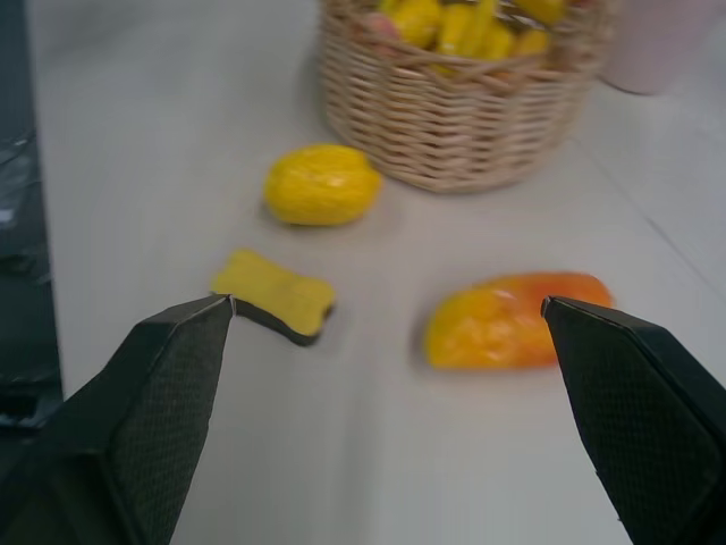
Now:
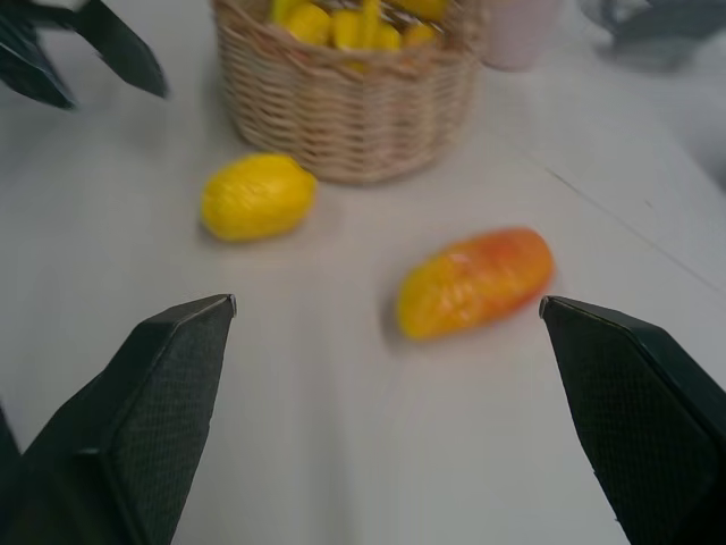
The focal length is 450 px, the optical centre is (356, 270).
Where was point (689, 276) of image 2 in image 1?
out of view
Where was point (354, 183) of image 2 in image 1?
[423, 188]
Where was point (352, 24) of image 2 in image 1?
[463, 20]
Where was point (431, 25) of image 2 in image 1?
[547, 34]
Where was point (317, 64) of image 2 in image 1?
[404, 63]
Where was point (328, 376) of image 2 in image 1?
[344, 378]
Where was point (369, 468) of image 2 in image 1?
[357, 480]
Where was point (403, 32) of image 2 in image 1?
[518, 35]
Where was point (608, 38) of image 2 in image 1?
out of view
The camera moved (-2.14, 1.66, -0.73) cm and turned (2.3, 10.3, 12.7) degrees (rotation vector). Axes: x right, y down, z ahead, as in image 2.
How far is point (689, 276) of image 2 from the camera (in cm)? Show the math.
In image 1: out of view, so can't triangulate
Depth ≈ 33.3 cm
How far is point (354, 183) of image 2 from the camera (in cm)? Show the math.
In image 1: (423, 188)
Lens distortion: small
With the camera's turn undone = (423, 188) rotated by (-2.3, -10.3, -12.7) degrees = (325, 203)
Parallax in x = 325 - 354 = -29 px
Pixels from centre = 325 - 356 = -31 px
Depth = (focal length · move right - pixels from centre · move ahead) / parallax = (450 · (-2.14) - (-31) · (-0.73)) / (-29) = (-963 - 22.63) / (-29) = -985.63 / (-29) = 34.0 cm
